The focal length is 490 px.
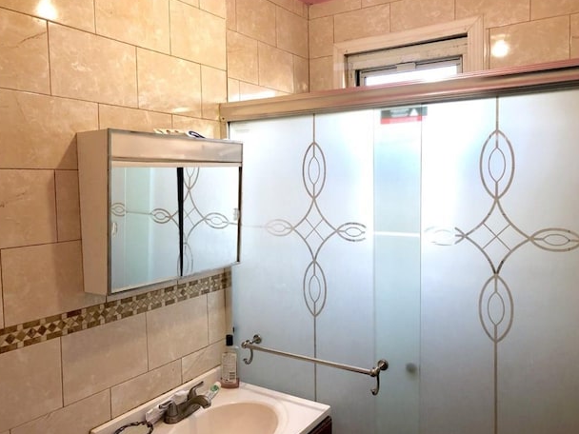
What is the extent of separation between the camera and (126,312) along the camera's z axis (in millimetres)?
1580

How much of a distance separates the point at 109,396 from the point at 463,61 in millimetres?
1926

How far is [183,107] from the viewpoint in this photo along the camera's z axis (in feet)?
5.75

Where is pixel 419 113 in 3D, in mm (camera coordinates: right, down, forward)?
(413, -328, 1548)

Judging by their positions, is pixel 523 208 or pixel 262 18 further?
pixel 262 18

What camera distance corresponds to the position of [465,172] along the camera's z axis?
1506 mm

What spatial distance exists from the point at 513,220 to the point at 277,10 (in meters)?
1.46

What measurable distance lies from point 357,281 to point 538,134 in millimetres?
741

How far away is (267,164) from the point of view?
1875 mm

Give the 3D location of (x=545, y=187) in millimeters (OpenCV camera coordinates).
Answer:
(728, -83, 1386)

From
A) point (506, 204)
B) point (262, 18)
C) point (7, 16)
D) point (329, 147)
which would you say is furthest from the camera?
point (262, 18)

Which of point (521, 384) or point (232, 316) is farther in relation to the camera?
point (232, 316)

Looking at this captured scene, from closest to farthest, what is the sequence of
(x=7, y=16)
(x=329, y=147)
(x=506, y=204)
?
1. (x=7, y=16)
2. (x=506, y=204)
3. (x=329, y=147)

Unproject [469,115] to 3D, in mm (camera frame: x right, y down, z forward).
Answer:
(546, -307, 1473)

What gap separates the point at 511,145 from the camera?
1423 mm

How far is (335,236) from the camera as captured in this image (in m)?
1.75

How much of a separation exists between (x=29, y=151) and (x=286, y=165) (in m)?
0.87

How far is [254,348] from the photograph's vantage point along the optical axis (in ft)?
6.40

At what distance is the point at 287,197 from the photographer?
1.84m

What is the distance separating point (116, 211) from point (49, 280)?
0.86 ft

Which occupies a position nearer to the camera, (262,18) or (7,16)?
(7,16)

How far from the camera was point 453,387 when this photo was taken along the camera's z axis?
159 cm

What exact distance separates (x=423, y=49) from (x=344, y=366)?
4.74ft
